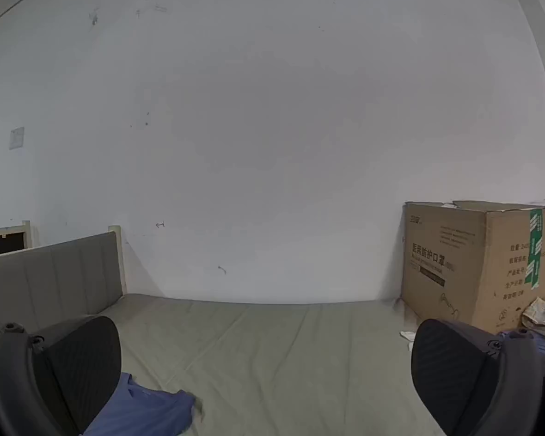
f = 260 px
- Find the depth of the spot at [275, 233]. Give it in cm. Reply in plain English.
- Maybe 126.5 cm.
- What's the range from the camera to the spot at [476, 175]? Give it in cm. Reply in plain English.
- It's about 115.3 cm away.
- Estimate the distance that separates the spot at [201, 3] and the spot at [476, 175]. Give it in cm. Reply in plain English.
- About 186.5 cm, straight-line.
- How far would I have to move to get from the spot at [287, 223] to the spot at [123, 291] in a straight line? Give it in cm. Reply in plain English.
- About 99.4 cm.
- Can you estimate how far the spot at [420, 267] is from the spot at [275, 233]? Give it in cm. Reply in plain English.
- Approximately 69.7 cm.
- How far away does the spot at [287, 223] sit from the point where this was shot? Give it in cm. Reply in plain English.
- Roughly 125.7 cm from the viewpoint.
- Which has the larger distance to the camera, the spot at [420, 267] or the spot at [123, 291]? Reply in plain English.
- I'd go with the spot at [123, 291].
